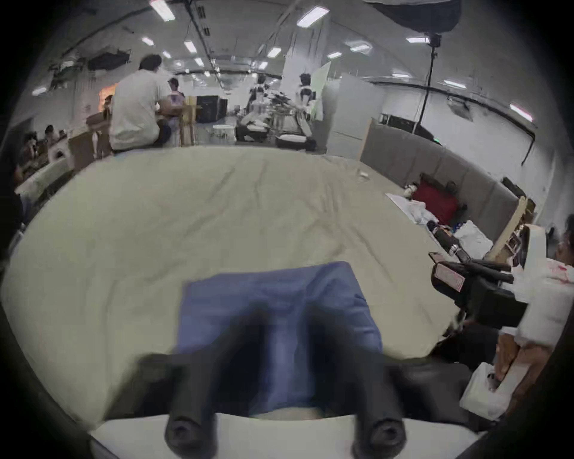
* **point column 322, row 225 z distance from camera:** 38 cm.
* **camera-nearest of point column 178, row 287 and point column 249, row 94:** Point column 178, row 287.
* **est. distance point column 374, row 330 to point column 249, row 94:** 401 cm.
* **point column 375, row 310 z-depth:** 23 cm.
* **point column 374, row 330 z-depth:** 17 cm.
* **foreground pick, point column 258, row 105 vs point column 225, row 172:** Point column 225, row 172.
